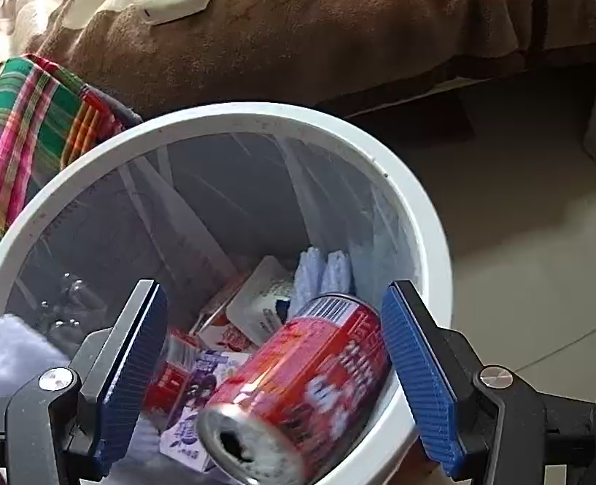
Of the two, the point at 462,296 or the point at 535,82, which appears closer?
the point at 462,296

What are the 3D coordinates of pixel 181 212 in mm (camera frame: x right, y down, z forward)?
(-80, -20, 302)

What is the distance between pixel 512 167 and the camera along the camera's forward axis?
828mm

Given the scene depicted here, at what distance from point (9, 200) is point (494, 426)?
342 mm

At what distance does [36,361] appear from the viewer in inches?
6.93

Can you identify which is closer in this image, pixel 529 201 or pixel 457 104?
pixel 529 201

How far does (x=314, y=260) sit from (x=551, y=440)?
18.2 cm

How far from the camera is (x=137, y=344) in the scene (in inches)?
3.74

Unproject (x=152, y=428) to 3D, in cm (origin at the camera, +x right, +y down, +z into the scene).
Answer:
(-8.4, 11.4, 24.4)

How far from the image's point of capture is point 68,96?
0.45 meters

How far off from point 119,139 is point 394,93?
443mm

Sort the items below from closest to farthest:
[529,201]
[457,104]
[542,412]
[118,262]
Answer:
[542,412] → [118,262] → [529,201] → [457,104]

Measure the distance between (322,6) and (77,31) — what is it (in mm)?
361

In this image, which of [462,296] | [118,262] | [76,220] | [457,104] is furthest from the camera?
[457,104]

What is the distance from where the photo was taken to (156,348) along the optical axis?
0.351ft

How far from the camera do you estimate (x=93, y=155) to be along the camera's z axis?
0.26 metres

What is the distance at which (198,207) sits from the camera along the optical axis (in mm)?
306

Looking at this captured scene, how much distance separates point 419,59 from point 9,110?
507 mm

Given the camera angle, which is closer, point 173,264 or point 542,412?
point 542,412

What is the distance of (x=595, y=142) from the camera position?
761mm

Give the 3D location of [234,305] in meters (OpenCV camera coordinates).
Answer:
(-0.044, 0.045, 0.312)

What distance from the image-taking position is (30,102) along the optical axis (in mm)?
381

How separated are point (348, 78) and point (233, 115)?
0.35 meters
